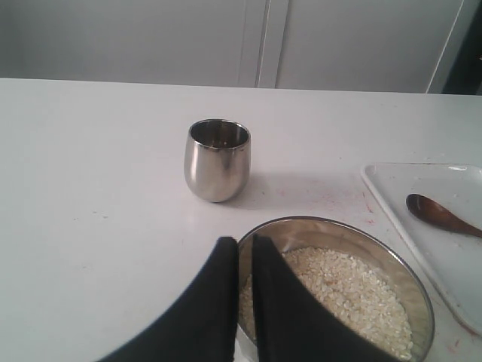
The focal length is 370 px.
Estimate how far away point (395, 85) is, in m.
1.161
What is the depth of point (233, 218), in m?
0.446
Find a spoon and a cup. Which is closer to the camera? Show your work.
Spoon: pixel (440, 215), depth ~ 47.0 cm
Cup: pixel (216, 160), depth ~ 42.3 cm
Depths: 42.3 < 47.0
Closer to the camera: cup
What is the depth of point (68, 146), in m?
0.549
